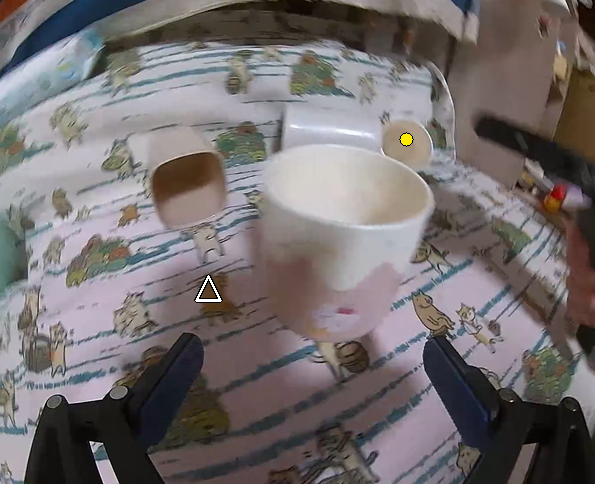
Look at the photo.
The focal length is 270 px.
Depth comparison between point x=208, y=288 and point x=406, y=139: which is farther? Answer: Point x=406, y=139
